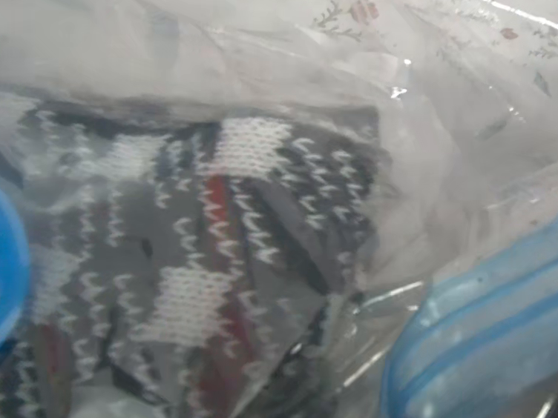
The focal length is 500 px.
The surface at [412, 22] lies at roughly 24.2 cm from the camera.
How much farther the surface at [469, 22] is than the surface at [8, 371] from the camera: 10.0 cm.
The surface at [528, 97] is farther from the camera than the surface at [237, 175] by 7.6 cm.
